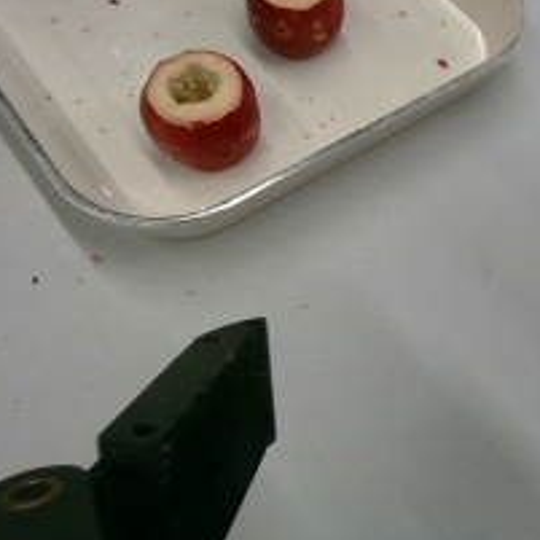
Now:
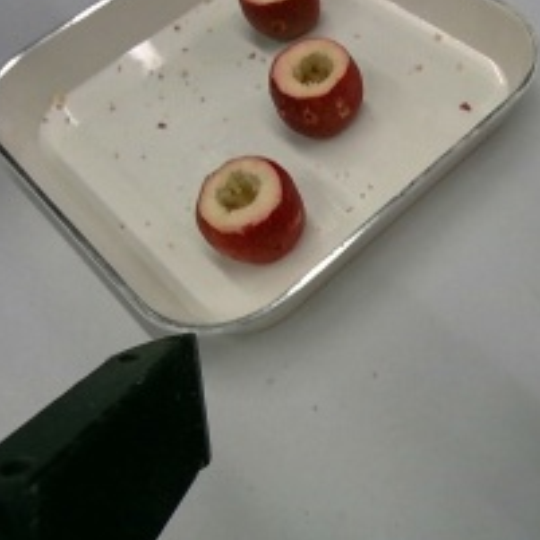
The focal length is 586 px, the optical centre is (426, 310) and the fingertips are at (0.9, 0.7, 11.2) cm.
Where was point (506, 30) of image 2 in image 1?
out of view
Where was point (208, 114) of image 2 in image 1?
[169, 2]
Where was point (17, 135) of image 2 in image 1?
out of view
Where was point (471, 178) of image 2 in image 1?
[436, 134]
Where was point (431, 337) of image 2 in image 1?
[369, 280]
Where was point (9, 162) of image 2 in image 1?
out of view
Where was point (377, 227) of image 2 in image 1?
[335, 156]
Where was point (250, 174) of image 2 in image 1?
[209, 70]
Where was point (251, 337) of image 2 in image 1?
[176, 244]
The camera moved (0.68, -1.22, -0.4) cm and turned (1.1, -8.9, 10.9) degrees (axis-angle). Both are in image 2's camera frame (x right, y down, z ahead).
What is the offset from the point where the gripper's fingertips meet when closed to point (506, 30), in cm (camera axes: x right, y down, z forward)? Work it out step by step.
Match in image 1: out of view, so can't triangulate
Estimated depth ≈ 19.6 cm
Right of the camera = (x − centre x) × depth ÷ focal length = (506 − 426) × 19.6 ÷ 586 = 2.7 cm
Down from the camera = (y − centre y) × depth ÷ focal length = (30 − 310) × 19.6 ÷ 586 = -9.4 cm
Offset = (right, down, depth) − fingertips = (2.7, -9.4, 19.6) − (0.9, 0.7, 11.2) = (1.8, -10.1, 8.4) cm
Would the fingertips close on that exact spot? no
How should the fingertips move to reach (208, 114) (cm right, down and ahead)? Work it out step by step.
Match in image 1: (169, 2)
Lens distortion: small
With the camera's turn undone = (169, 2) rotated by (-1.1, 8.9, -10.9) degrees = (225, 76)
Parallax in y = 76 − 114 = -38 px
Pixels from centre = 76 − 310 = -234 px
Depth = (focal length × move down − pixels from centre × move ahead) ÷ parallax = (586 × (-1.22) − (-234) × (-0.4)) ÷ (-38) = (-714.92 − 93.6) ÷ (-38) = -808.52 ÷ (-38) = 21.3 cm
Right of the camera = (x − centre x) × depth ÷ focal length = (208 − 426) × 21.3 ÷ 586 = -7.9 cm
Down from the camera = (y − centre y) × depth ÷ focal length = (114 − 310) × 21.3 ÷ 586 = -7.1 cm
Offset = (right, down, depth) − fingertips = (-7.9, -7.1, 21.3) − (0.9, 0.7, 11.2) = (-8.8, -7.8, 10.1) cm
Would the fingertips close on that exact spot? no
